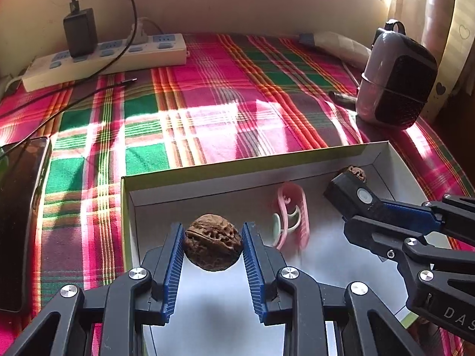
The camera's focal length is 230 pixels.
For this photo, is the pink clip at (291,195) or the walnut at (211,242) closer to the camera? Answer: walnut
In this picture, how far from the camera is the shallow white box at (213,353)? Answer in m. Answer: 0.103
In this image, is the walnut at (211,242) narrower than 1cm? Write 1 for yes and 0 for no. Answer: 0
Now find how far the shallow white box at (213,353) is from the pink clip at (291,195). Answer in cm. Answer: 11.7
